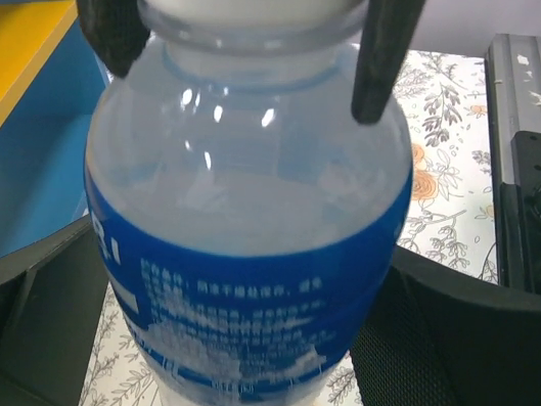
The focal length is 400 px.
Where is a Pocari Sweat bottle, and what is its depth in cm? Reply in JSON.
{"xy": [248, 209], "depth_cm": 5.2}
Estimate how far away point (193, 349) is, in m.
0.067
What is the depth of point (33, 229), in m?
0.349
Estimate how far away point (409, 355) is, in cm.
7.9
